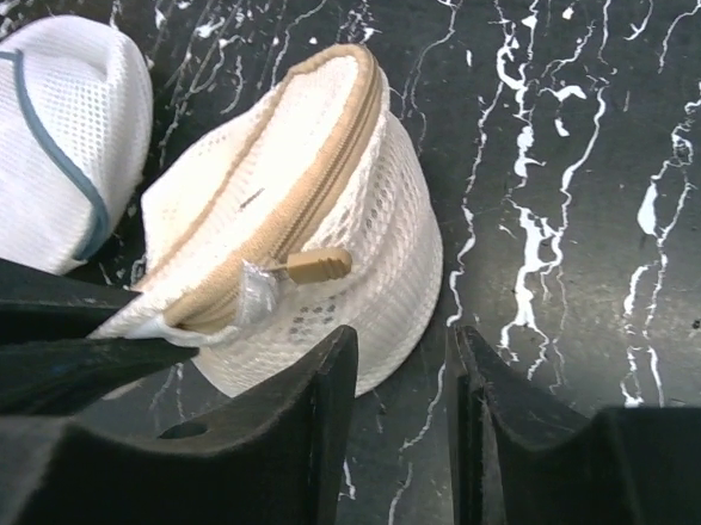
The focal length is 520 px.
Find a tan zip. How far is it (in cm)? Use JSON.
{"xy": [204, 312], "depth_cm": 14.0}
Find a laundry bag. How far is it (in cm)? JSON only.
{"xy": [291, 223], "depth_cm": 13.9}
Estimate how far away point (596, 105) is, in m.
0.275
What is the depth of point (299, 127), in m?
0.202
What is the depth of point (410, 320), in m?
0.239
